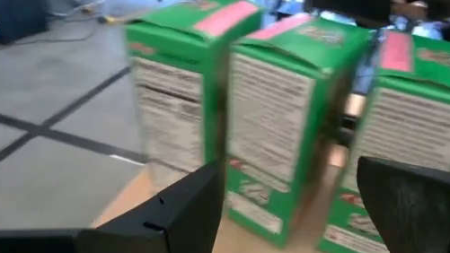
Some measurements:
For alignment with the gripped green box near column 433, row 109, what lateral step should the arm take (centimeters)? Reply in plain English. The left-right offset of the gripped green box near column 433, row 109 with respect to the end effector is 5.3 cm right.
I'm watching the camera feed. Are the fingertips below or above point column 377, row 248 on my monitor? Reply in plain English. In the picture, the fingertips are above point column 377, row 248.
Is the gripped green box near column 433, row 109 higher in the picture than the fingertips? Yes.
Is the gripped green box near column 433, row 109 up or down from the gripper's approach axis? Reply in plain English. To aim directly at the gripped green box near column 433, row 109, the end effector must shift, in its own frame, up.
